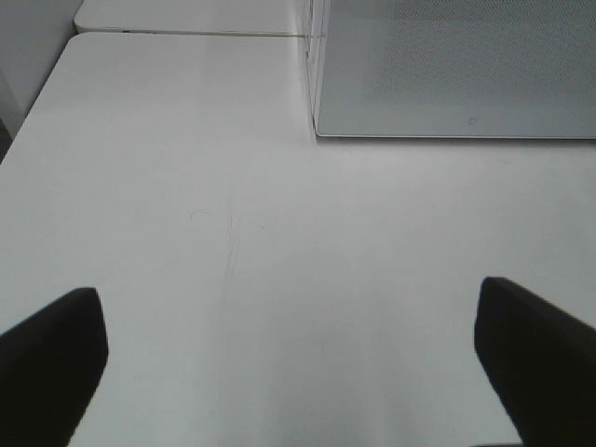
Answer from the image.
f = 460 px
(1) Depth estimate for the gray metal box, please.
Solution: 468 millimeters
